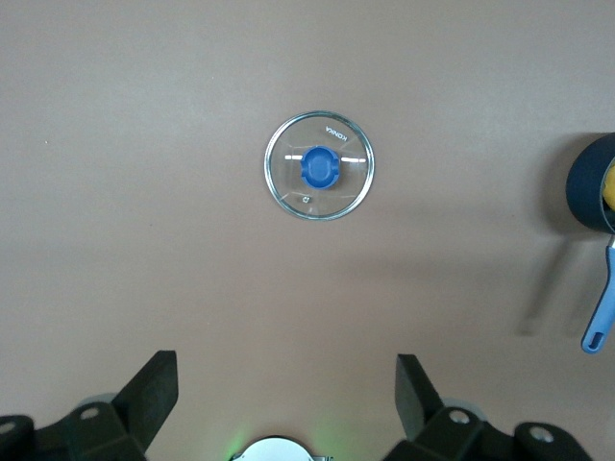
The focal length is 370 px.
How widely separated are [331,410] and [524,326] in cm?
37.9

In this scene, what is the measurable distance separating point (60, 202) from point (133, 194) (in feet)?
0.41

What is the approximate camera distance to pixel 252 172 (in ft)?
1.96

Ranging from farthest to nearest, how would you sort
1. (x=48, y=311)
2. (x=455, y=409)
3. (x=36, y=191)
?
1. (x=48, y=311)
2. (x=36, y=191)
3. (x=455, y=409)

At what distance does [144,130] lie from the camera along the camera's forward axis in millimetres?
583

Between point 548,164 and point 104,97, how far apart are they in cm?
70.8

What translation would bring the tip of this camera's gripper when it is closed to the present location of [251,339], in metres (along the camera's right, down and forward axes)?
(-0.095, 0.124, 0.495)

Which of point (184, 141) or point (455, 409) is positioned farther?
point (184, 141)

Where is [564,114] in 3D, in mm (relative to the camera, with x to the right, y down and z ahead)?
(396, -187, 575)

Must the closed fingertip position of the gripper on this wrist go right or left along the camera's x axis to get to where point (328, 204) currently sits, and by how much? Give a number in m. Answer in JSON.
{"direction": "right", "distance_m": 0.039}

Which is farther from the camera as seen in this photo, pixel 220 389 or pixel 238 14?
pixel 220 389

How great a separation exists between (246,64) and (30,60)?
0.33m

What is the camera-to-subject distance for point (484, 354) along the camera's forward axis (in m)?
0.66

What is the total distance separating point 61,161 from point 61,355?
34.9 centimetres

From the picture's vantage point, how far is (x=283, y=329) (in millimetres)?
655

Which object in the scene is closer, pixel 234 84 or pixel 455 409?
pixel 455 409

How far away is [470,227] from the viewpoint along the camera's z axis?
2.015 ft

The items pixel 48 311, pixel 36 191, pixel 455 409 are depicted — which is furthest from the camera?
pixel 48 311

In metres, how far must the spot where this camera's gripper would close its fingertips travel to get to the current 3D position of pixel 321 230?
0.46

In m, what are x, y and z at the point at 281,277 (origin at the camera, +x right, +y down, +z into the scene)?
(-0.050, 0.072, 0.634)

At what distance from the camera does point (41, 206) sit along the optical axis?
0.61 meters

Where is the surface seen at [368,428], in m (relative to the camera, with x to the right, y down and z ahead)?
(0.109, 0.366, 0.697)

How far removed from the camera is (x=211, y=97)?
57.2 centimetres

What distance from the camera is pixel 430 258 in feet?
2.05

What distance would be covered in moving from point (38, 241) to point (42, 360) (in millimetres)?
224

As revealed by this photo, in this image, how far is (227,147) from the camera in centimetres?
58.8

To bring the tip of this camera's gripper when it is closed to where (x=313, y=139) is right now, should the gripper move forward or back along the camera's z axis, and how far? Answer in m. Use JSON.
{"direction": "forward", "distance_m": 0.421}
